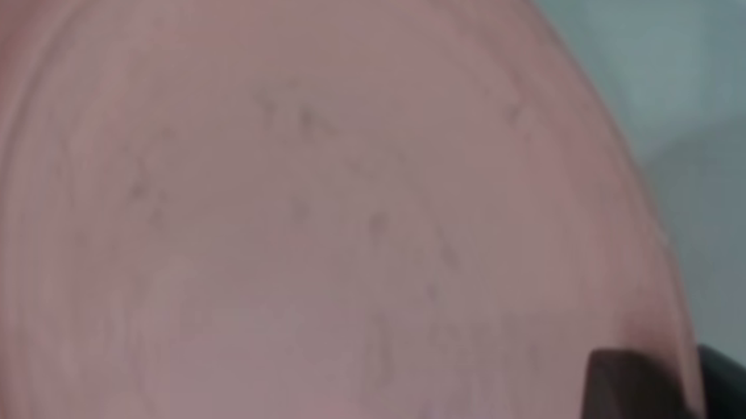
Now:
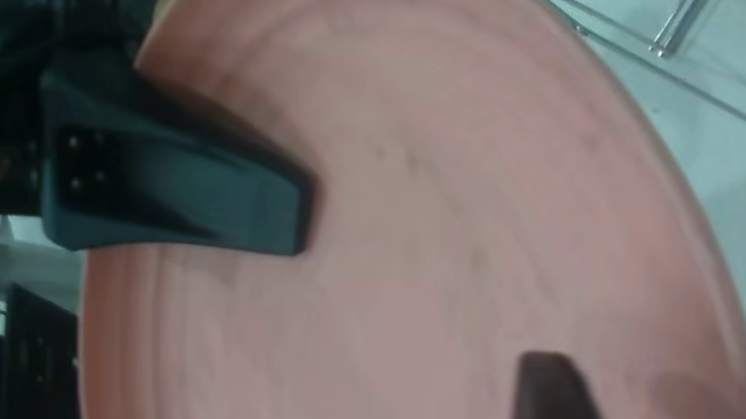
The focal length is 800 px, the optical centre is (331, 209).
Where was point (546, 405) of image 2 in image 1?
on the gripper
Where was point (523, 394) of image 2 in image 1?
on the gripper
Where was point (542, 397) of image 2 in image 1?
on the gripper
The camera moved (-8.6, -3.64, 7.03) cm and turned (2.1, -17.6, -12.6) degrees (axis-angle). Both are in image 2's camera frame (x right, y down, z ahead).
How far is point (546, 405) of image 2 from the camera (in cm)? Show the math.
Same point in image 1: it moves with the camera, so can't triangulate
Estimated depth: about 10.5 cm
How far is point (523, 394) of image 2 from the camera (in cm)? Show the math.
Same point in image 1: it moves with the camera, so can't triangulate
Estimated depth: about 11.6 cm
